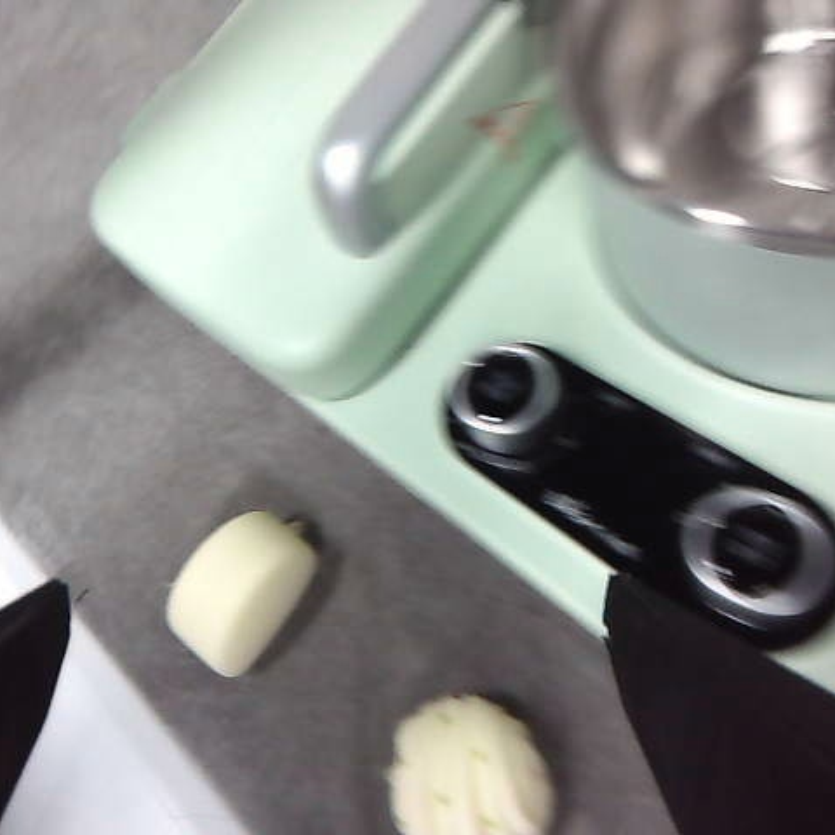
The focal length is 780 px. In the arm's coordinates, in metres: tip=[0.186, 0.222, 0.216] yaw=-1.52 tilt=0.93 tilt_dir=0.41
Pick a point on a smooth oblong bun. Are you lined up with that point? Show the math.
Smooth oblong bun: pixel (239, 592)
Where the gripper would land if lowered vertically: (567, 730)
Gap right in the picture ≈ -0.111 m
Gap up in the picture ≈ 0.049 m
Picture right, in the arm's axes = (cos(yaw), sin(yaw)) = (cos(-1.52), sin(-1.52)) = (0.051, -0.999)
Picture up, in the arm's axes = (-sin(yaw), cos(yaw)) = (0.999, 0.051)
Move = gap right * picture right + gap up * picture up = -0.111 * (0.051, -0.999) + 0.049 * (0.999, 0.051) = (0.043, 0.113) m
Goal = tip + move = (0.186, 0.222) + (0.043, 0.113) = (0.229, 0.335) m
Distance to move = sqrt(0.043^2 + 0.113^2) = 0.121 m
Lined up (within 0.02 m)? 0.121 >= 0.02, so no
